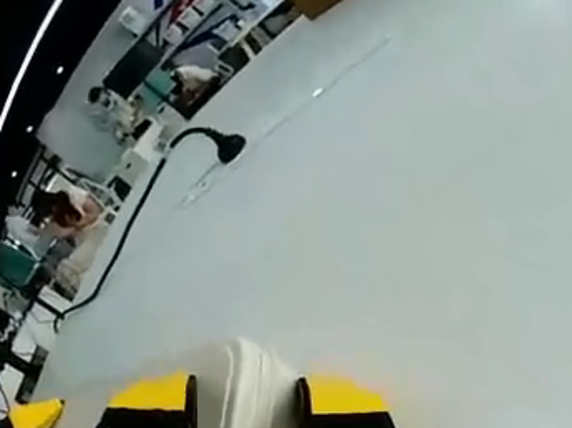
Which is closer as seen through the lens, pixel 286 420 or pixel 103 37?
pixel 286 420

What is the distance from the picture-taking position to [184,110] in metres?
4.32

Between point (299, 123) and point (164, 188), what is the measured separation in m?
0.34

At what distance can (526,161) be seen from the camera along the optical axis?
11.5cm

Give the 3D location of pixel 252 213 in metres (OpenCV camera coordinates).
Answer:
(-0.025, -0.001, 0.263)

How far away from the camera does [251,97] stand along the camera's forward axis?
0.54 metres

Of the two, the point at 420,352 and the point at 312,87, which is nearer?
the point at 420,352

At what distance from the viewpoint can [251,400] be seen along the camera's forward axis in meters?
0.10

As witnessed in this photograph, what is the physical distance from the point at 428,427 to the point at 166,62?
6.14m

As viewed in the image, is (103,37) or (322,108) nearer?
(322,108)

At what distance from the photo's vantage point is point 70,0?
3596 mm

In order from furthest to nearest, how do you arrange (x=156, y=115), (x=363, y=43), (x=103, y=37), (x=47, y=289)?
1. (x=103, y=37)
2. (x=156, y=115)
3. (x=47, y=289)
4. (x=363, y=43)

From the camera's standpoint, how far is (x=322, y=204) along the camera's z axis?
7.99 inches

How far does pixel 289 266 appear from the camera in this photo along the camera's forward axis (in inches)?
7.41

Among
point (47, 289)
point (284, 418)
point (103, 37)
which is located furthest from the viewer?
point (103, 37)

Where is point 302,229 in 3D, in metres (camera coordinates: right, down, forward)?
(0.010, 0.009, 0.202)

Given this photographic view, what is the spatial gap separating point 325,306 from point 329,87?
23.0cm

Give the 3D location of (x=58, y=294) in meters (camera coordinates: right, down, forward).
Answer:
(-1.429, 0.515, 1.847)

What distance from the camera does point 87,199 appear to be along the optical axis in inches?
88.48

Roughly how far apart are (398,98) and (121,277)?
1.312 feet

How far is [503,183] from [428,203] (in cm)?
3.5

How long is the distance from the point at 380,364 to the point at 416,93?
162mm

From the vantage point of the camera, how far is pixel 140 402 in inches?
3.22
